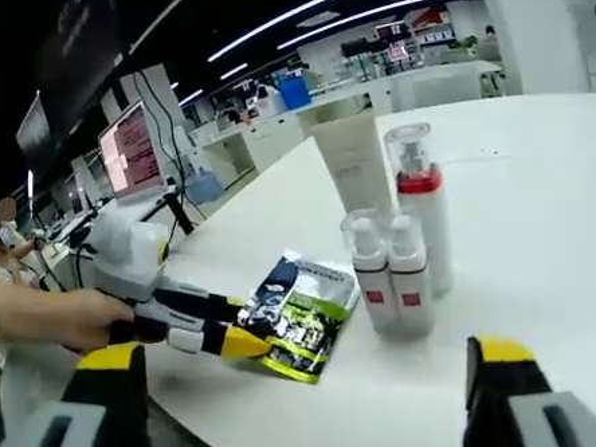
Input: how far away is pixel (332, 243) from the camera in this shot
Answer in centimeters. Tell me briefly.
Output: Roughly 41.8 centimeters.
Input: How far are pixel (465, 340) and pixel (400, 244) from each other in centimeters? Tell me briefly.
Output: Around 11.2 centimeters, point to point.
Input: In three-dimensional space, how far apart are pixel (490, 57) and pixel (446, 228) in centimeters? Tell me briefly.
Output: approx 395.9 centimeters
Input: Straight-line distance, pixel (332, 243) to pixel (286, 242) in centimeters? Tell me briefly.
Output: Straight line: 9.0 centimeters.
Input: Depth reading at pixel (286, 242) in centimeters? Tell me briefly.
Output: Estimated at 47.5 centimeters.
